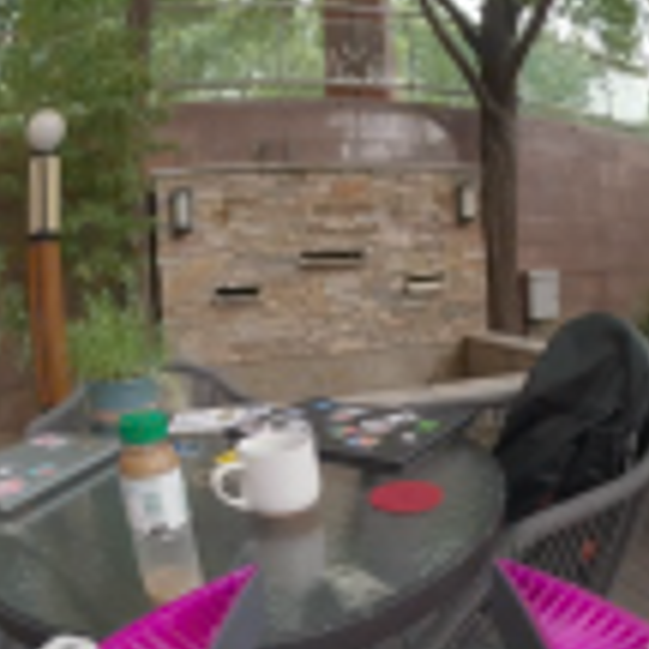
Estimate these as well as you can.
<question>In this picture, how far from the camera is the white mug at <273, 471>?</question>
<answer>about 0.53 m</answer>
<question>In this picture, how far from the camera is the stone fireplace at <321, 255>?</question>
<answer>about 3.67 m</answer>
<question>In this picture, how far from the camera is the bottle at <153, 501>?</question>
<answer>about 0.37 m</answer>
